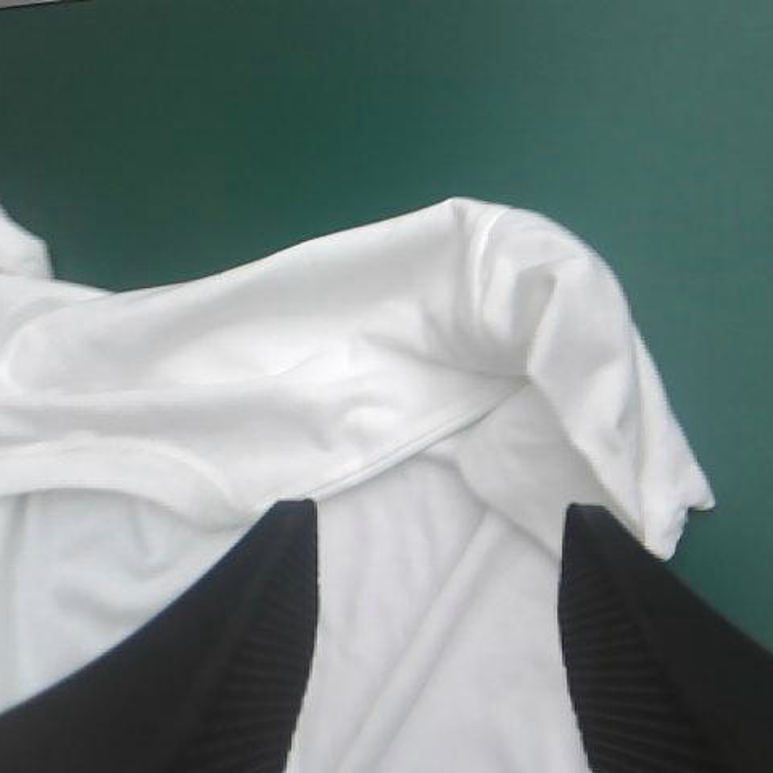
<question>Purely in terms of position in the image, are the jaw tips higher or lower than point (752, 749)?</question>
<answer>Higher.</answer>
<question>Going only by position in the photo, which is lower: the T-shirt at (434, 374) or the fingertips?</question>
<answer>The fingertips.</answer>
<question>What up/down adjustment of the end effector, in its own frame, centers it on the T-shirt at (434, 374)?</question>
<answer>Down 0.063 meters.</answer>
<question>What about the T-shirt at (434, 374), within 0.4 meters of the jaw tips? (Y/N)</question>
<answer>Y.</answer>
